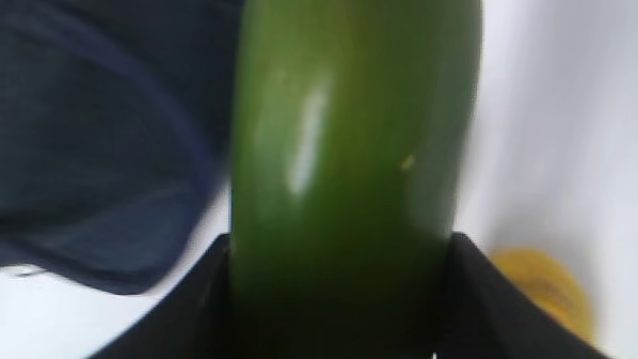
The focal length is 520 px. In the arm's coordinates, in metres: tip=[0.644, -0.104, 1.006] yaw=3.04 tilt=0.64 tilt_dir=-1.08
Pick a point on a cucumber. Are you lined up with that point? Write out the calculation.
Cucumber: pixel (352, 108)
Where the gripper would land, going straight down: (338, 262)
Error right in the image ~ 0.019 m
Error up in the image ~ 0.028 m
Image right, in the arm's axes = (cos(yaw), sin(yaw)) = (cos(3.04), sin(3.04)) = (-0.995, 0.101)
Image up, in the arm's axes = (-sin(yaw), cos(yaw)) = (-0.101, -0.995)
Move = error right * image right + error up * image up = 0.019 * (-0.995, 0.101) + 0.028 * (-0.101, -0.995) = (-0.022, -0.026) m
New position = tip + move = (0.644, -0.104) + (-0.022, -0.026) = (0.622, -0.130) m
Distance to move = sqrt((-0.022)**2 + (-0.026)**2) = 0.034 m
Lined up (within 0.02 m)? 0.034 >= 0.02, so no
